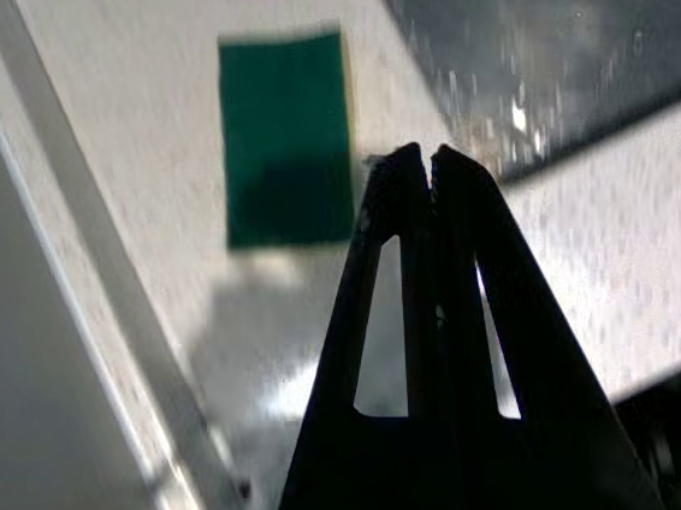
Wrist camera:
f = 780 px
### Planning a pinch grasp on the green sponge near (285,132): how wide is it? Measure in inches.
2.1 in

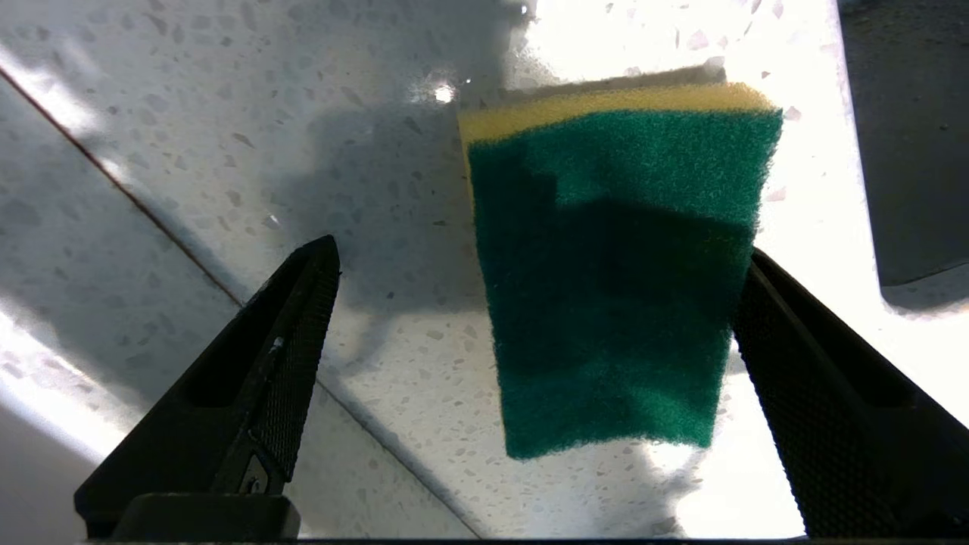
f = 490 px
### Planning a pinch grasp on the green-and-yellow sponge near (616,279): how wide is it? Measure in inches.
2.3 in

